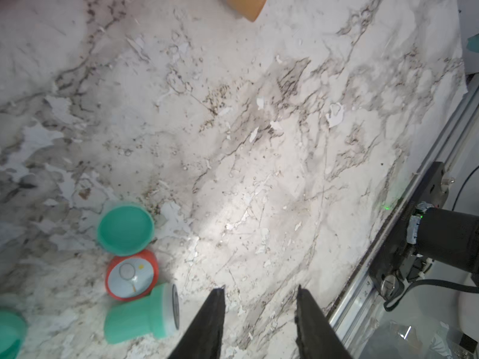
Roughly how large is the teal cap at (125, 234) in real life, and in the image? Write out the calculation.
Real size ≈ 2.6 cm
Edges: (125, 204), (125, 256)
Size in the image = 256 − 204 = 52 px
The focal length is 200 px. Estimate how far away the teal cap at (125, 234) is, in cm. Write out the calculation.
Depth = focal length × real size / size in the image = 200 × 2.6 / 52 = 10.0 cm
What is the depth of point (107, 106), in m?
0.104
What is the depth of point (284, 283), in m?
0.184
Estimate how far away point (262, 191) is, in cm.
15.9
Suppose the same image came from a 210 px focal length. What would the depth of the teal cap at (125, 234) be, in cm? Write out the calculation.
Depth = focal length × real size / size in the image = 210 × 2.6 / 52 = 10.5 cm
